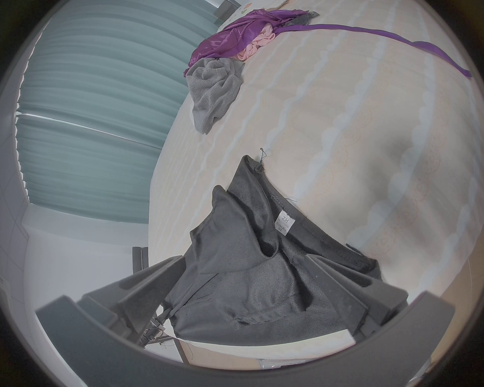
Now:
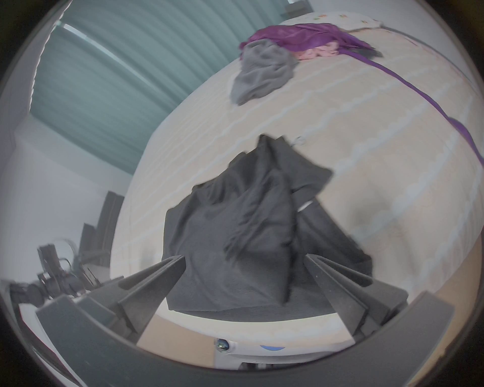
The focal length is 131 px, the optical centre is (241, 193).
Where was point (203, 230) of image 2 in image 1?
[213, 270]
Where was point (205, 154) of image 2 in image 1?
[194, 194]
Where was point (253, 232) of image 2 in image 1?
[251, 265]
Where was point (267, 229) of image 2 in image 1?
[261, 260]
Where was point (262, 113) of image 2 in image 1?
[226, 134]
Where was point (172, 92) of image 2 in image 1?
[152, 138]
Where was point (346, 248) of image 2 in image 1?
[345, 261]
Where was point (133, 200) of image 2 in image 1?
[155, 250]
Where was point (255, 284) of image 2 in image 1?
[266, 312]
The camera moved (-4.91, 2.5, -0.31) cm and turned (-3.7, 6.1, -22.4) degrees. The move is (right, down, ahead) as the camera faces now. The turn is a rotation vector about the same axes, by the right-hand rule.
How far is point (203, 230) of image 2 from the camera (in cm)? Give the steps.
Match in image 1: (213, 270)
Lens distortion: too large to triangulate
Depth by eye ≈ 19.2 cm
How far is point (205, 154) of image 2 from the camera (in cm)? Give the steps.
Match in image 1: (194, 194)
Lens distortion: small
With the camera's turn undone = (194, 194) rotated by (3.7, -6.1, 22.4) degrees = (183, 164)
Shift in x = 183 - 205 = -22 px
Pixels from centre = 183 - 241 = -58 px
Depth = (focal length × move right - pixels from centre × move ahead) / shift = (131 × (-4.91) - (-58) × (-0.31)) / (-22) = (-643.21 - 17.98) / (-22) = -661.19 / (-22) = 30.1 cm
